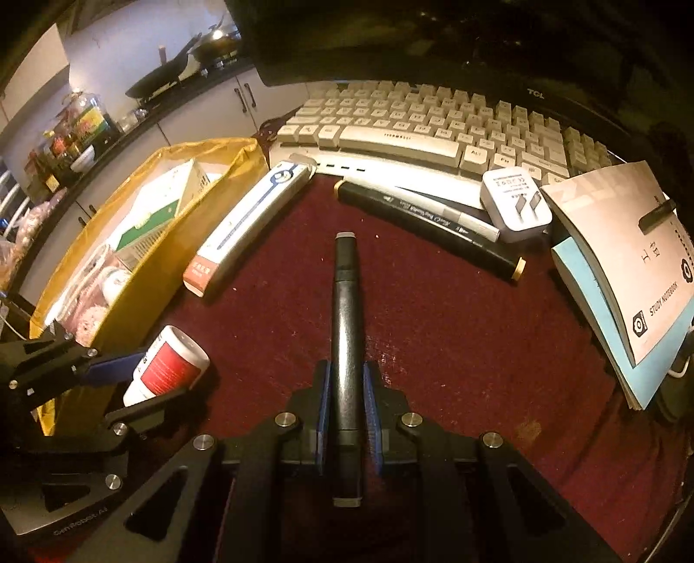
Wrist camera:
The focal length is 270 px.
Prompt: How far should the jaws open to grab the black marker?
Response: About 14 mm across.

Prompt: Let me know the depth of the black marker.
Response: 127 mm.

